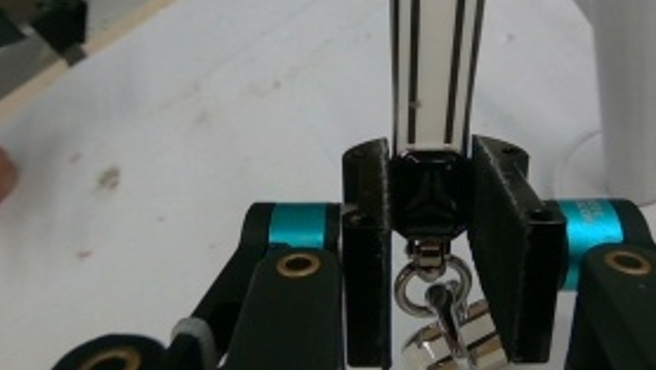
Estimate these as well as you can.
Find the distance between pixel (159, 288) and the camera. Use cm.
27.0 centimetres

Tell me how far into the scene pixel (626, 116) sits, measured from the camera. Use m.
0.145 metres

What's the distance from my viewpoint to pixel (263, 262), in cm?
7.0 centimetres

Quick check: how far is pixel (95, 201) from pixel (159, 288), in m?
0.101 metres

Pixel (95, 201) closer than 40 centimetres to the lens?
Yes

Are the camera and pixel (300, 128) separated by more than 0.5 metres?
No

